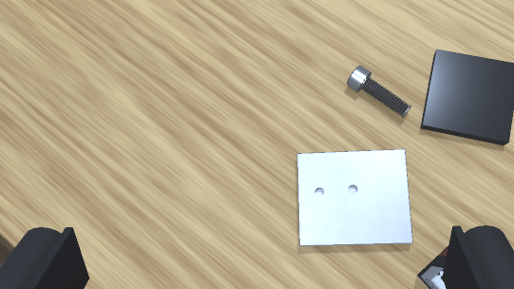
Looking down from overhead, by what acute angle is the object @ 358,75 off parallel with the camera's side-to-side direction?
Approx. 39 deg.
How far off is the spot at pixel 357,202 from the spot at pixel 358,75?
Approx. 8 centimeters.
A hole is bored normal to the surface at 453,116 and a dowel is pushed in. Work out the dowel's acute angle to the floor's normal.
Approx. 0 deg.
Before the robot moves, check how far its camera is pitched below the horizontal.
Approx. 74 deg.
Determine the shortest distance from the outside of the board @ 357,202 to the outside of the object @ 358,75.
Approx. 2 centimeters.
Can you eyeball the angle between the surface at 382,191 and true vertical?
Approx. 90 deg.
